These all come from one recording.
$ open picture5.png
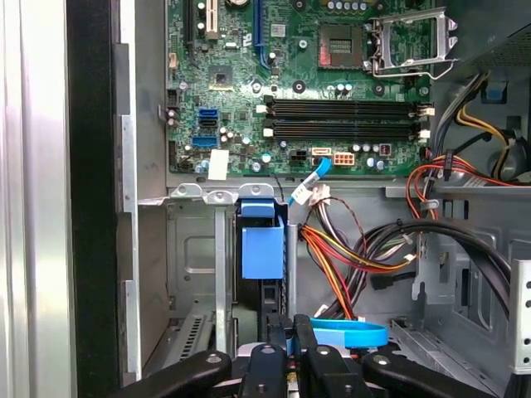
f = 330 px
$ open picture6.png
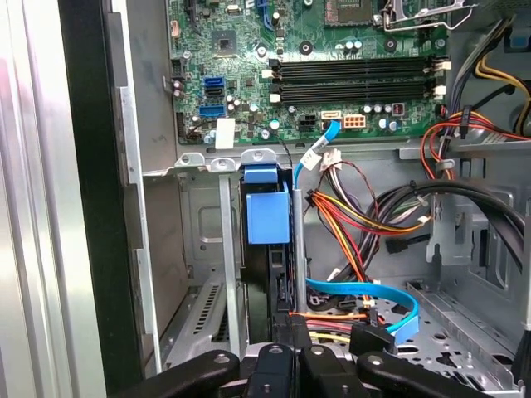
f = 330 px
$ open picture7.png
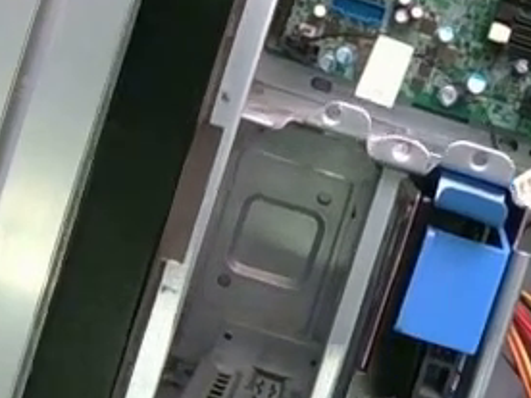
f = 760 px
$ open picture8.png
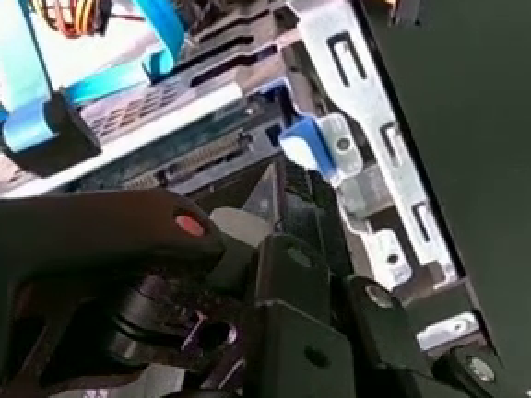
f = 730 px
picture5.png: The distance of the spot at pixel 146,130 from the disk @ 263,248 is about 5.7in.
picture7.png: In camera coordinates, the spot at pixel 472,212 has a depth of 6.8in.
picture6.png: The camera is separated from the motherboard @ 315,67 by 11.4in.
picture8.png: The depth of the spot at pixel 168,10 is 8.5in.
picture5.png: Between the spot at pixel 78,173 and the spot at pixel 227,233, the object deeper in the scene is the spot at pixel 227,233.
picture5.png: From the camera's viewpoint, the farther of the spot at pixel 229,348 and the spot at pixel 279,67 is the spot at pixel 279,67.
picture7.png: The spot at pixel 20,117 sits 14.0in from the camera.
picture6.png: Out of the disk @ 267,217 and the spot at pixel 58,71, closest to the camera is the disk @ 267,217.
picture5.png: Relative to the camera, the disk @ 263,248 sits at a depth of 6.6in.
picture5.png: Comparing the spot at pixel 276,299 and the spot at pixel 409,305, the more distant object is the spot at pixel 409,305.
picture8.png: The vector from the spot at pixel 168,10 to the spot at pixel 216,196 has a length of 2.4in.
